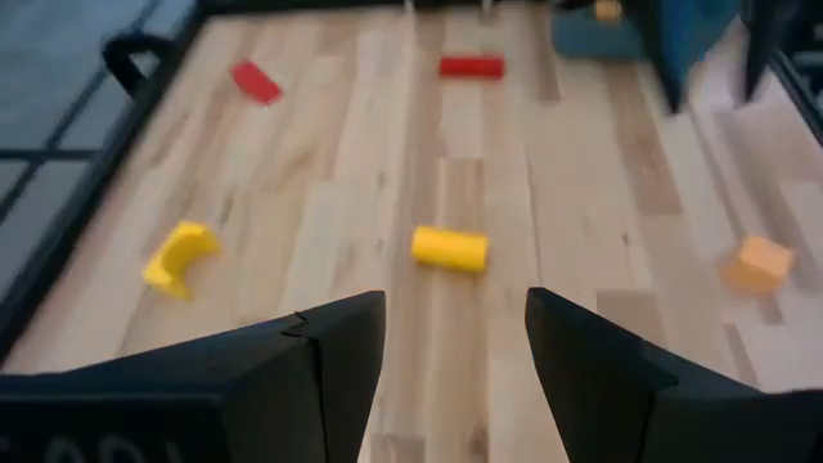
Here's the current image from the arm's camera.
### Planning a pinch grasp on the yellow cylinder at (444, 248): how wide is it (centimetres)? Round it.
About 3 cm.

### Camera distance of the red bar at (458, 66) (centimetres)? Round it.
About 50 cm.

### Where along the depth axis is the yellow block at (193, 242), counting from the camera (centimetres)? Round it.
About 38 cm.

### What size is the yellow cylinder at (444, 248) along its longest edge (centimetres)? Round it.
About 6 cm.

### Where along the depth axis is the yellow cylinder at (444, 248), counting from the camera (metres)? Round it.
About 0.35 m.

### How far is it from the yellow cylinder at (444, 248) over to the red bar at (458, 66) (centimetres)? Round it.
About 26 cm.

